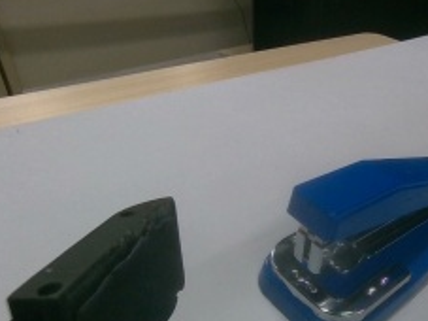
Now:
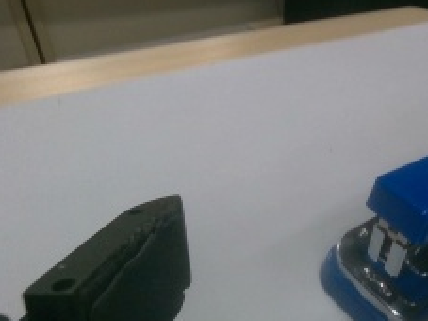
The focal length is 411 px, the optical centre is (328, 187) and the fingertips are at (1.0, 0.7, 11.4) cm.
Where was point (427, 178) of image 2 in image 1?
[339, 185]
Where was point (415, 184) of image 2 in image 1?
[328, 190]
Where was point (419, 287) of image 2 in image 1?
[341, 284]
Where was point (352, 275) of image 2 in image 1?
[284, 277]
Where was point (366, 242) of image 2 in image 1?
[293, 246]
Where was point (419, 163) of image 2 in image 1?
[336, 172]
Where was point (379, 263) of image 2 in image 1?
[304, 263]
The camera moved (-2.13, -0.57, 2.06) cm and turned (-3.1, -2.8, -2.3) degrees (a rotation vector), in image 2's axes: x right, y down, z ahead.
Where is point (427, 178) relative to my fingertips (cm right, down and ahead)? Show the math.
Match in image 1: (339, 185)
Lens distortion: small
With the camera's turn undone = (339, 185) rotated by (3.1, 2.8, 2.3) degrees = (360, 164)
Shift in x = 360 − 427 = -67 px
Pixels from centre = 360 − 328 = 32 px
Depth = (focal length × move right − pixels from centre × move ahead) / shift = (411 × (-2.13) − 32 × 2.06) / (-67) = (-875.43 − 65.92) / (-67) = -941.35 / (-67) = 14.1 cm
Right of the camera = (x − centre x) × depth / focal length = (427 − 328) × 14.1 / 411 = 3.4 cm
Down from the camera = (y − centre y) × depth / focal length = (178 − 187) × 14.1 / 411 = -0.3 cm
From the fingertips = (right, down, depth) − fingertips = (3.4, -0.3, 14.1) − (1.0, 0.7, 11.4) = (2.4, -1.0, 2.7) cm
If I closed now, would that point be between the fingertips? no
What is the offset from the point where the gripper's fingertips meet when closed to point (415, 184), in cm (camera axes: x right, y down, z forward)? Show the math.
Match in image 1: (328, 190)
Lens distortion: small
With the camera's turn undone = (328, 190) rotated by (3.1, 2.8, 2.3) degrees = (348, 168)
Shift in x = 348 − 415 = -67 px
Pixels from centre = 348 − 328 = 20 px
Depth = (focal length × move right − pixels from centre × move ahead) / shift = (411 × (-2.13) − 20 × 2.06) / (-67) = (-875.43 − 41.2) / (-67) = -916.63 / (-67) = 13.7 cm
Right of the camera = (x − centre x) × depth / focal length = (415 − 328) × 13.7 / 411 = 2.9 cm
Down from the camera = (y − centre y) × depth / focal length = (184 − 187) × 13.7 / 411 = -0.1 cm
From the fingertips = (right, down, depth) − fingertips = (2.9, -0.1, 13.7) − (1.0, 0.7, 11.4) = (1.9, -0.8, 2.3) cm
If I closed now, would that point be between the fingertips? no
